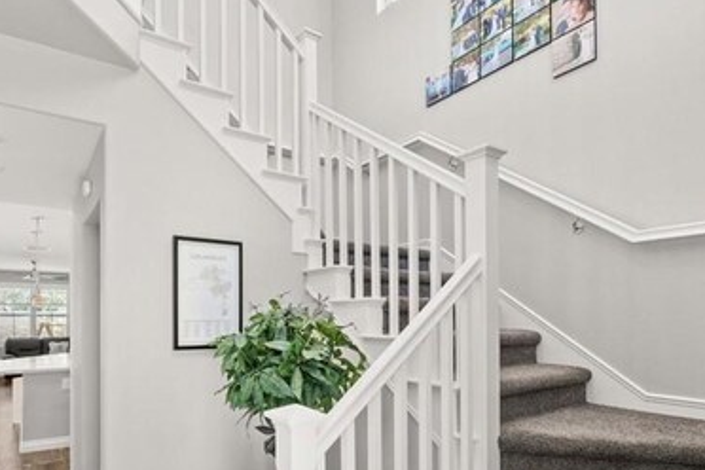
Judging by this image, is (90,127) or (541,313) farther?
(541,313)

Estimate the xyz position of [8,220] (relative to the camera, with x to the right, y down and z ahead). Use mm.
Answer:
(-4137, -193, 4955)

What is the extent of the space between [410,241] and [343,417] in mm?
953

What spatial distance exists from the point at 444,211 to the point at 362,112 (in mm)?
1330

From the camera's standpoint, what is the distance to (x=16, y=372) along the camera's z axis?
3.92 meters

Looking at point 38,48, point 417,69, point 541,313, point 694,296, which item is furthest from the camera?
point 417,69

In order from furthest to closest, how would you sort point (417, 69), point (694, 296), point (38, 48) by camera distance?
point (417, 69)
point (694, 296)
point (38, 48)

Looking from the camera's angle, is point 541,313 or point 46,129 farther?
point 541,313

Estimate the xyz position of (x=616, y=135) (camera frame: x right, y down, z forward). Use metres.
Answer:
(1.20, -0.44, 2.57)

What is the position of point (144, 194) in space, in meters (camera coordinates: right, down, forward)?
(-0.99, -0.19, 2.08)

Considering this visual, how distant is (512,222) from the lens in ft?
9.57

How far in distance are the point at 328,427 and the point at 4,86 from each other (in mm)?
1891

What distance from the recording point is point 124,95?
2091 mm

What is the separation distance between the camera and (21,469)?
3.32 m

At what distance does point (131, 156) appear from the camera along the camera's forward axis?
6.80 ft

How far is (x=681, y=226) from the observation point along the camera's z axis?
2.26m

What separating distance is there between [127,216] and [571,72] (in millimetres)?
2354

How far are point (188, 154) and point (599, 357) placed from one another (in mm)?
2237

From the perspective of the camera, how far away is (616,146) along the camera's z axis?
2.57 m

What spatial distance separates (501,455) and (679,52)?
1885 millimetres

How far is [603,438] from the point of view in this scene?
5.73 feet

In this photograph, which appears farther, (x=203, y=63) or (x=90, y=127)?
(x=203, y=63)

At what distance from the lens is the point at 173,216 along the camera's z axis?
2.16 meters
